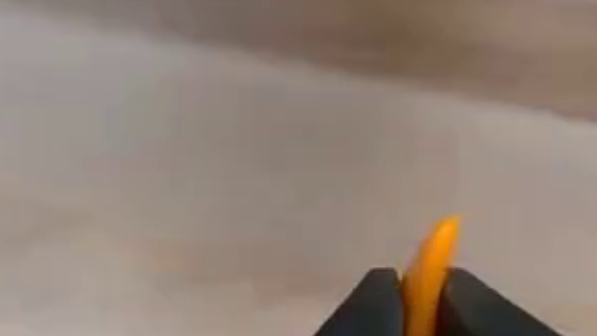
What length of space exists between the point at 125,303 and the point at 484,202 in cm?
8.5

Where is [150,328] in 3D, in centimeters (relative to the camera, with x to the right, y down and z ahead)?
(-3.4, 3.8, 16.1)

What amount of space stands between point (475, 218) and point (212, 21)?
2.69 inches

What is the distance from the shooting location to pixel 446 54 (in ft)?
0.432

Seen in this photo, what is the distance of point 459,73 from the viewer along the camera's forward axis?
133 millimetres

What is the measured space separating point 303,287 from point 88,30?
0.231ft

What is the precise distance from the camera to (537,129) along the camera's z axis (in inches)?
5.31

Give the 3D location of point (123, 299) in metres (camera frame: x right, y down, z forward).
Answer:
(-0.040, 0.030, 0.159)

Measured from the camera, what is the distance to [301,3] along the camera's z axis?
0.131 m

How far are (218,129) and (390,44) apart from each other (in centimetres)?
3.9

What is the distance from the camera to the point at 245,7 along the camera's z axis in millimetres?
133

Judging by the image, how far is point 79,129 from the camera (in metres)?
0.145

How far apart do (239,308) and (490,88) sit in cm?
7.5

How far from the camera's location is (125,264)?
155 millimetres

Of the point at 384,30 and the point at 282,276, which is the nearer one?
the point at 384,30

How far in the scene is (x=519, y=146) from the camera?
0.448 feet

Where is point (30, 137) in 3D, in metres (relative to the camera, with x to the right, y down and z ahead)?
(-0.055, -0.006, 0.147)

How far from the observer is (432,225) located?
0.145m
